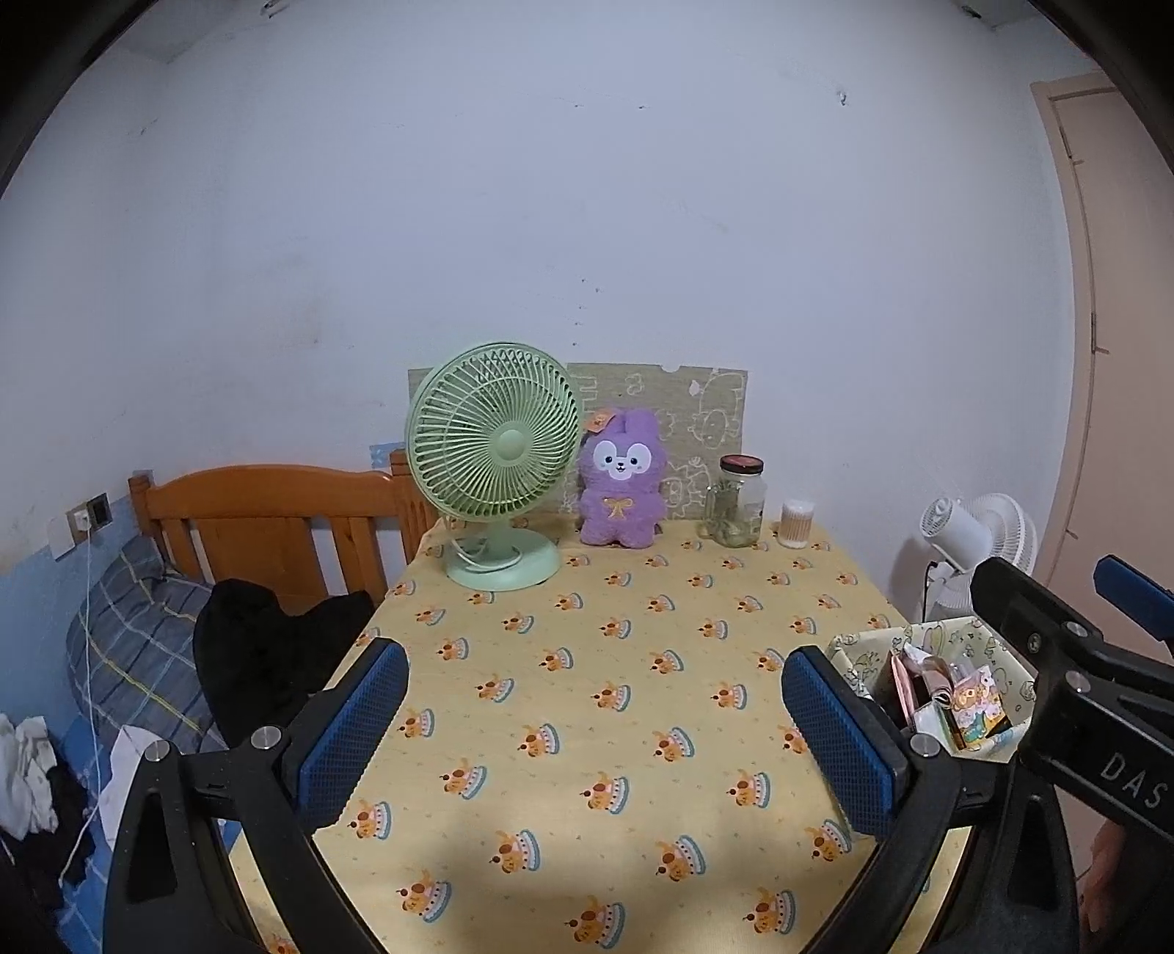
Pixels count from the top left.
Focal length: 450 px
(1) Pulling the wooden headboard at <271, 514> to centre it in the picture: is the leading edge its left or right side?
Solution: Right
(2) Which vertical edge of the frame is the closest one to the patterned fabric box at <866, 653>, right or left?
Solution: Right
